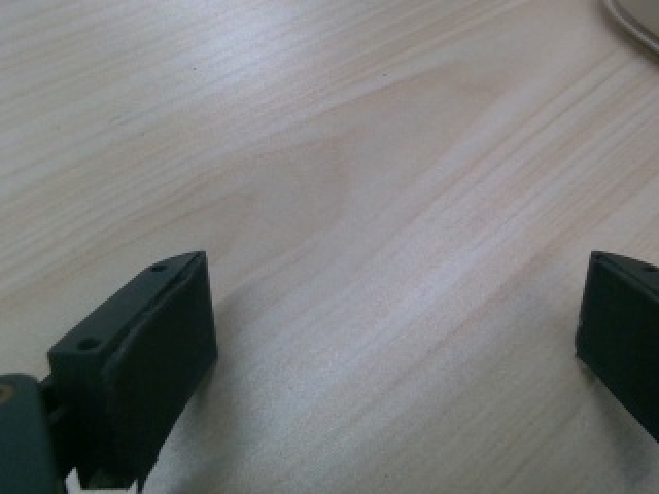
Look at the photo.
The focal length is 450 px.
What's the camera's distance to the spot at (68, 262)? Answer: 5.4 inches.
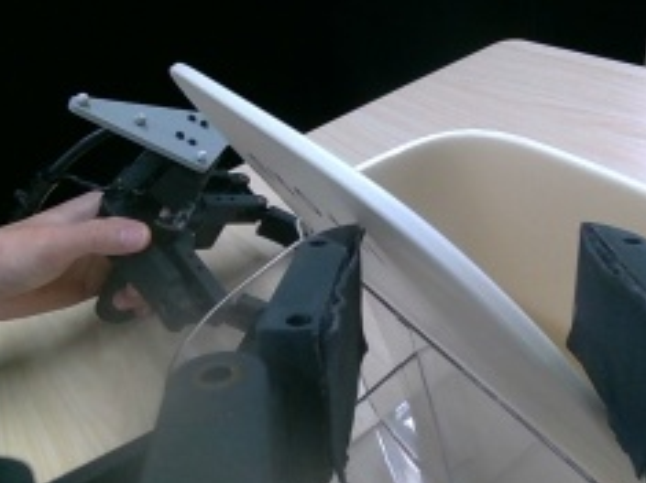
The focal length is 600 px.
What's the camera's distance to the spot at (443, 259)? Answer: 3.7 inches.
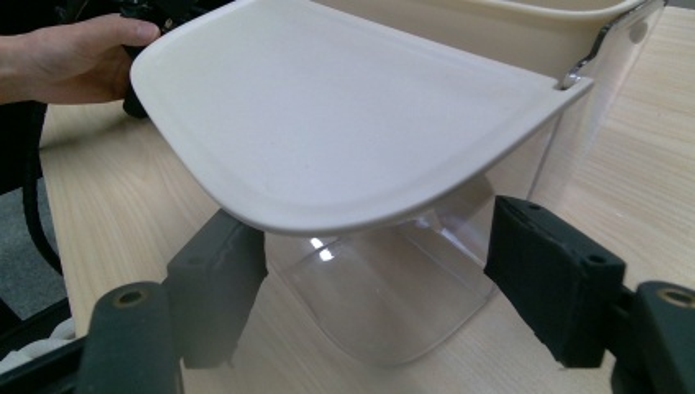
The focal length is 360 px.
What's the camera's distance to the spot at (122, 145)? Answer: 13.2 inches.
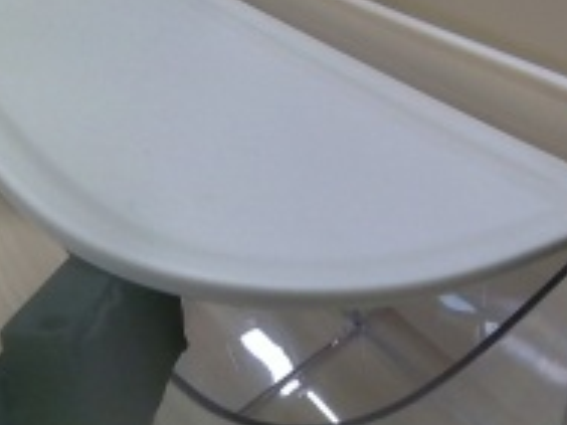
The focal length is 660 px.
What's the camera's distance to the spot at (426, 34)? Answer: 5.4 inches.
